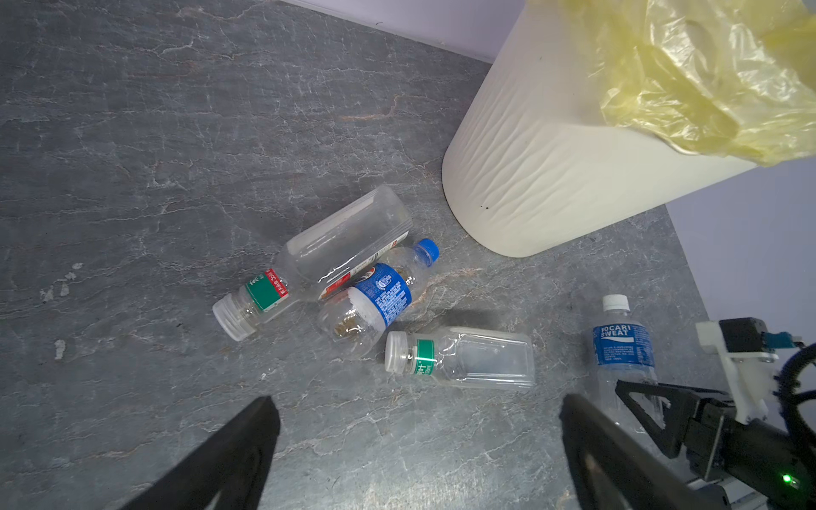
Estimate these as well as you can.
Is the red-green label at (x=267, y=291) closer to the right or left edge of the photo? left
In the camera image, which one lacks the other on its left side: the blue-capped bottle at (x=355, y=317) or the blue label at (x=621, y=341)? the blue-capped bottle
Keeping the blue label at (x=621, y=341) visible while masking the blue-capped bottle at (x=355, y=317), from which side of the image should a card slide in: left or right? left
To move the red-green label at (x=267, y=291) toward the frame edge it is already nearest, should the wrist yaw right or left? right
